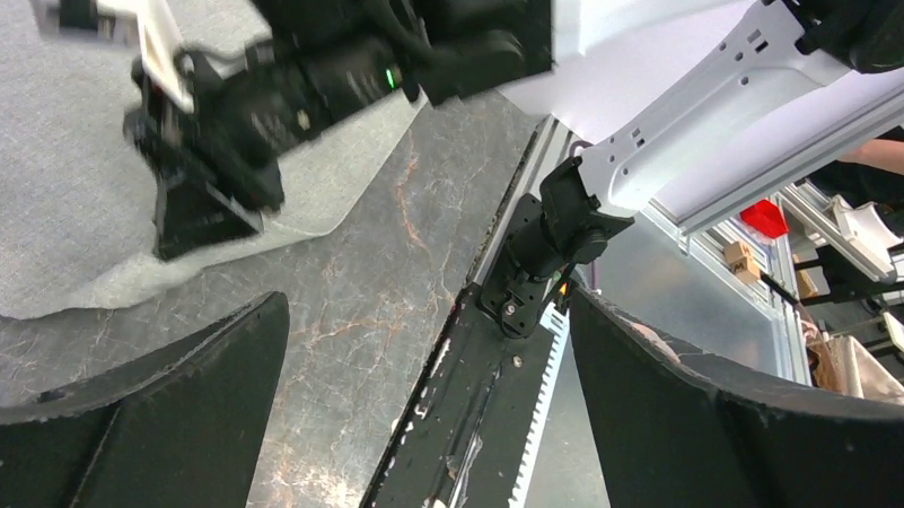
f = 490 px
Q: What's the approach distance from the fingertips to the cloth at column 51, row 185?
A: Approx. 182 mm.
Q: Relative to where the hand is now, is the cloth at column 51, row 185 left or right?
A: Confirmed: left.
